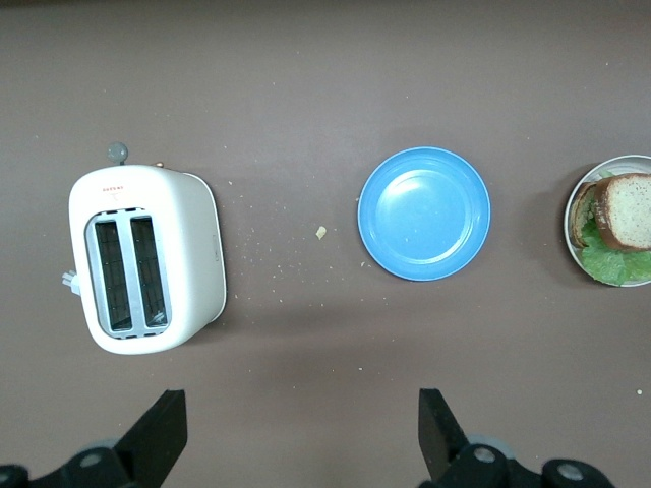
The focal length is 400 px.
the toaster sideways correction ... Left 20.3 cm
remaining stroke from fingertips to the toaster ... 29.9 cm
